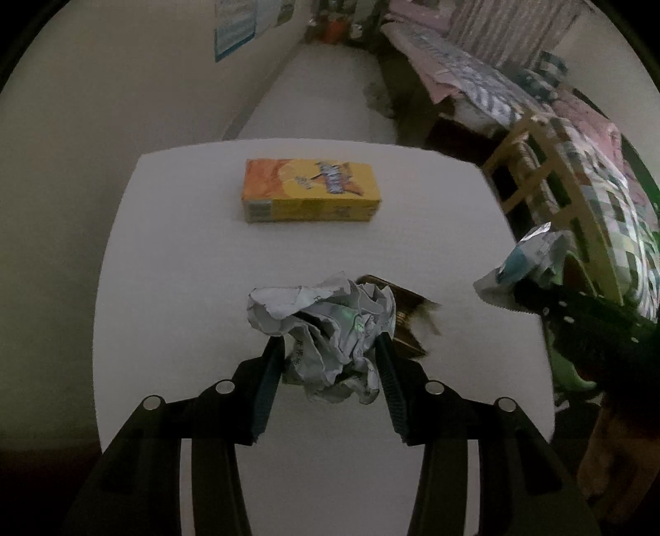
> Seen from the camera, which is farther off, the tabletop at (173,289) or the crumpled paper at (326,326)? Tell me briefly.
The tabletop is the more distant one.
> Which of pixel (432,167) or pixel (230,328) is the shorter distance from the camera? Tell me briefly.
That would be pixel (230,328).
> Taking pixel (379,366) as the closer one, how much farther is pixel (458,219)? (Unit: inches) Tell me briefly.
7.8 in farther.
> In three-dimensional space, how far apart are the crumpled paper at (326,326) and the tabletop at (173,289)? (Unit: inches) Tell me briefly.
Best guess: 6.9 in.
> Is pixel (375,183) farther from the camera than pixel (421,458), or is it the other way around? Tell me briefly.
That's pixel (375,183).
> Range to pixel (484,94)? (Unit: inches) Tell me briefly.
The camera is 21.2 in from pixel (484,94).
